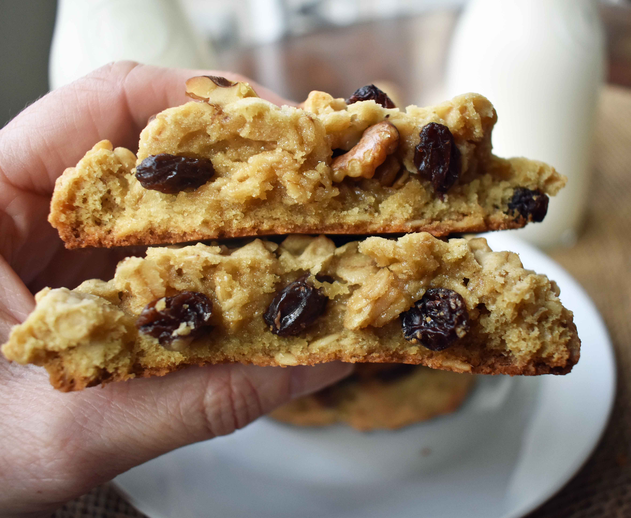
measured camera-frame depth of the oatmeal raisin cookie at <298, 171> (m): 0.122
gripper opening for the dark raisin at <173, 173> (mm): 7
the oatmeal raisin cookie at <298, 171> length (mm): 86
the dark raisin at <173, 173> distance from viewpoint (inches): 4.7
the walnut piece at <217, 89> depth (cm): 12.3
